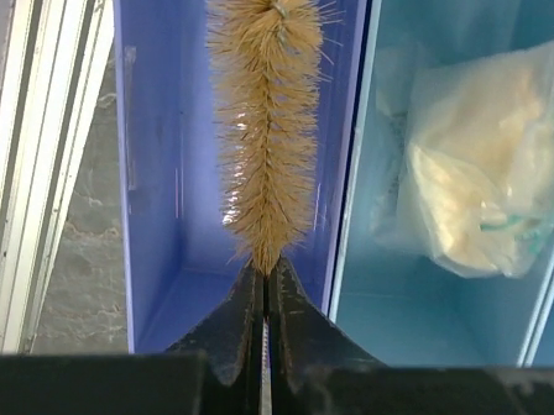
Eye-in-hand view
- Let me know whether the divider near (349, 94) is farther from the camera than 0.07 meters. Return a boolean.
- true
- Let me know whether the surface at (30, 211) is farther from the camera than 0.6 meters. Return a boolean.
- false
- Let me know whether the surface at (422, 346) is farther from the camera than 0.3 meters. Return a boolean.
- false
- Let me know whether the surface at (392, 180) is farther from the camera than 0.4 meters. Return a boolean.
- false
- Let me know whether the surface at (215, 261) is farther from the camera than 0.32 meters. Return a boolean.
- false
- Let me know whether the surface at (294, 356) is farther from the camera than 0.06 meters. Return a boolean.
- true
